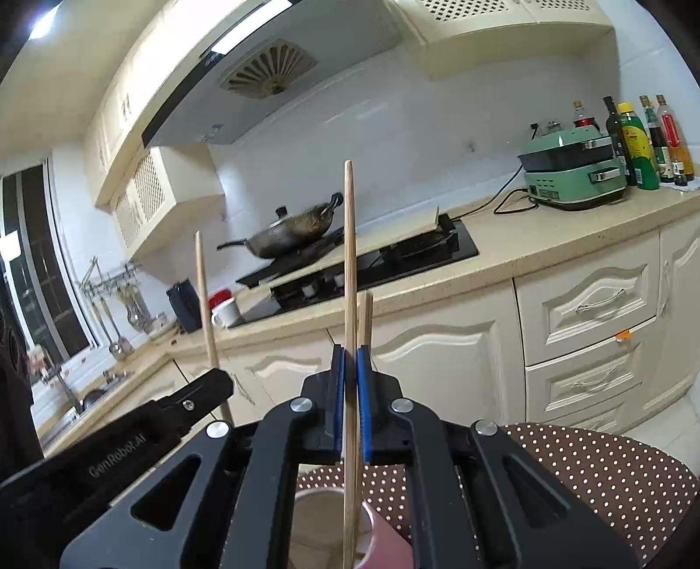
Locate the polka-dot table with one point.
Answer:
[591, 473]

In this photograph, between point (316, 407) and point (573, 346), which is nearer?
point (316, 407)

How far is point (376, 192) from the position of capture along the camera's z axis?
0.983 meters

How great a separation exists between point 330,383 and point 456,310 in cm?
43.0

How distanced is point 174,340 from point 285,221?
80.7cm

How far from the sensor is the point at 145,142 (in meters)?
0.648

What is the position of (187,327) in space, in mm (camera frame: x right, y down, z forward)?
(-712, 183, 1029)

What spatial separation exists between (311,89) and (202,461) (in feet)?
3.890

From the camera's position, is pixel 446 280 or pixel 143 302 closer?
pixel 446 280

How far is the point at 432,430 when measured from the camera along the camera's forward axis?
69mm

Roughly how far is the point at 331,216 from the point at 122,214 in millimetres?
1305

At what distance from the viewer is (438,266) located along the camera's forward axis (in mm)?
521

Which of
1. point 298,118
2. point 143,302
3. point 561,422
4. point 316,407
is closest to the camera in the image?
point 316,407

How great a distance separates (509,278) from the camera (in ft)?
1.351

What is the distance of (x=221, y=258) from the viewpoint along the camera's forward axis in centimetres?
136.4

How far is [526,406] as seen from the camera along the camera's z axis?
1.653 ft

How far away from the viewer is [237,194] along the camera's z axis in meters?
1.171

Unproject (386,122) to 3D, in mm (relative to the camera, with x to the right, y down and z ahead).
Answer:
(134, -597, 858)
